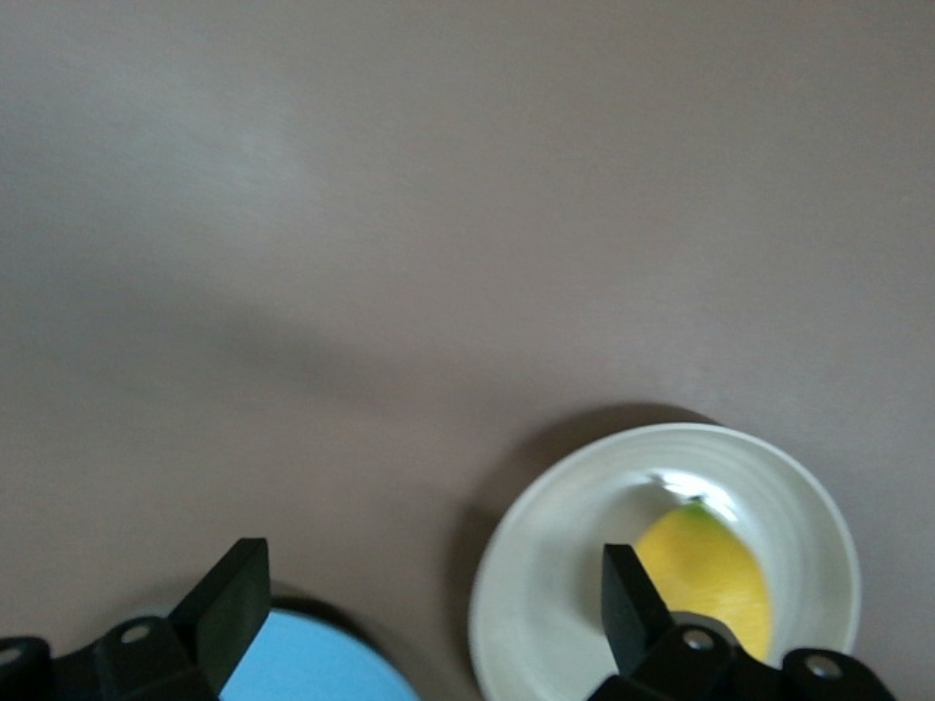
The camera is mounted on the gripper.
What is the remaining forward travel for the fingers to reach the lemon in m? 0.087m
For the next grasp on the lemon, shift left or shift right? right
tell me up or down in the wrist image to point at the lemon down
